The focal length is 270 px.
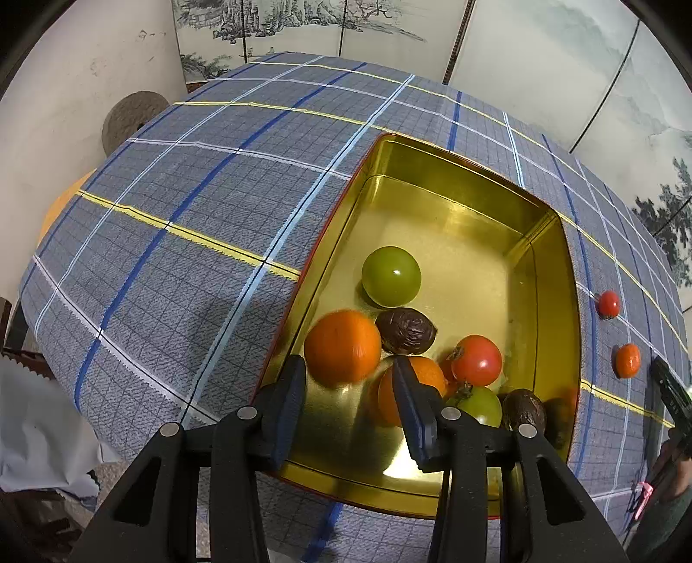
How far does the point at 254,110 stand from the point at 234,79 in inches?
6.98

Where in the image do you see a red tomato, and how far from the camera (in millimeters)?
(475,359), 134 millimeters

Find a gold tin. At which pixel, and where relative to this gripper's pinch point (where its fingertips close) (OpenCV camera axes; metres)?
(549, 268), offset (0.173, -0.056, 0.047)

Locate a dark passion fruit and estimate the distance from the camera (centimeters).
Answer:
(406, 331), 13.3 centimeters

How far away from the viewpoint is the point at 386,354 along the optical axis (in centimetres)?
15.5

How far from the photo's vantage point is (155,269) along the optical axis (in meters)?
0.166

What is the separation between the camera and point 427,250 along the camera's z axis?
7.68 inches

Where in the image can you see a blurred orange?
(341, 346)

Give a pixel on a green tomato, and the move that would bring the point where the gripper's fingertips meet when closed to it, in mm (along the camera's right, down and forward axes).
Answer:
(480, 405), offset (70, 24, -12)

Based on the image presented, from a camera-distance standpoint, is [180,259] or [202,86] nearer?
[180,259]

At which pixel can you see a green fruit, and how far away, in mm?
(391, 281), 147 mm

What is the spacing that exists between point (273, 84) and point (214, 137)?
0.177 meters

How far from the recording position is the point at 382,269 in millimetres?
147

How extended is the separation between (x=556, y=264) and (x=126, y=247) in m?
0.367

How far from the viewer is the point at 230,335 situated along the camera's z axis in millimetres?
154

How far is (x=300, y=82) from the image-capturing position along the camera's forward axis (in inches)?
12.83

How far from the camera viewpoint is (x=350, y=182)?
15.0 centimetres

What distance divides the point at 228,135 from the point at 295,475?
1.053 feet

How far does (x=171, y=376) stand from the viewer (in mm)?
137

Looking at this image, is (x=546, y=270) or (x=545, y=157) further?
(x=545, y=157)

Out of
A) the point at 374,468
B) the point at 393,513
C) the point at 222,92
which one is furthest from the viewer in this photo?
the point at 222,92

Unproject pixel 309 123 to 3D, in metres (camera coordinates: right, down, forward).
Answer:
(-0.044, -0.197, 0.262)

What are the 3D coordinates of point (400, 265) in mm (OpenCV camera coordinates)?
(30, -16, 147)
